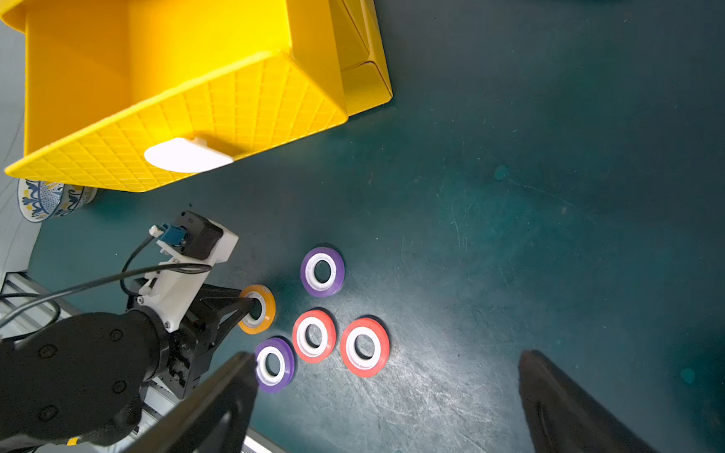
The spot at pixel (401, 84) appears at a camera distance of 0.324 m.
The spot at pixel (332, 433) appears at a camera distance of 0.312 m.
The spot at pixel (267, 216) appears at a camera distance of 0.371 m.
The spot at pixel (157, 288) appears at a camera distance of 0.245 m.
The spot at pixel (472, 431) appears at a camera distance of 0.266 m.
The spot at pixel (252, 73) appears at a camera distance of 0.120 m.
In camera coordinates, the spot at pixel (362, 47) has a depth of 0.232 m.
